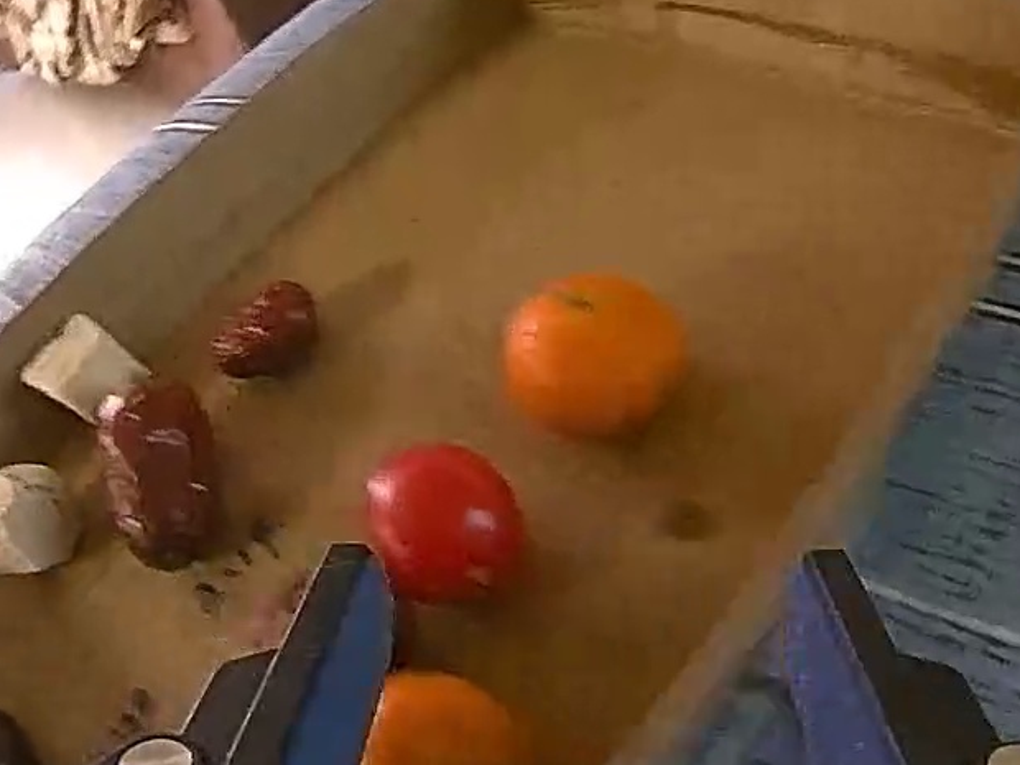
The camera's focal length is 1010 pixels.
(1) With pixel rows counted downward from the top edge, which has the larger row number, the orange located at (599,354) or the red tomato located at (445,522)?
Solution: the red tomato
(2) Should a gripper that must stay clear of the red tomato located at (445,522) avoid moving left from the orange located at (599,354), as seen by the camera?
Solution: yes
